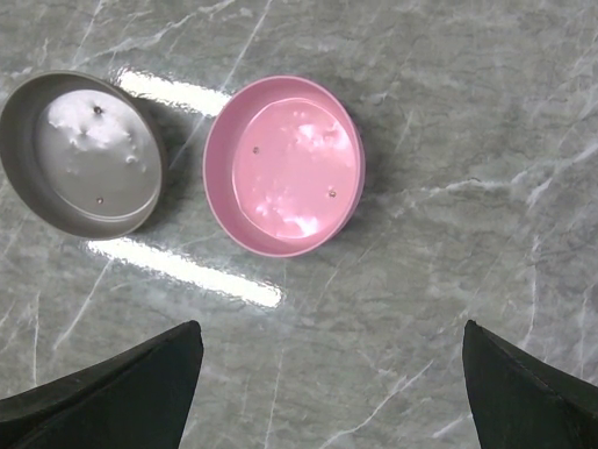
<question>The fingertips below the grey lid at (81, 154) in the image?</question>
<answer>Yes.</answer>
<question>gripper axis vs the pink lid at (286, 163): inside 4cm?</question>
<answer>No</answer>
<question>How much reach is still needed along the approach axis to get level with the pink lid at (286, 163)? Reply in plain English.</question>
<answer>About 17.6cm, forward only.</answer>
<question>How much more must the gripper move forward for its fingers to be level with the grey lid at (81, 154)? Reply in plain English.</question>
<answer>Approx. 19.5cm.</answer>
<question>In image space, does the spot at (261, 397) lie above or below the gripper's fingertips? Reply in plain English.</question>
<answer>In the photo, the spot at (261, 397) is below the gripper's fingertips.</answer>
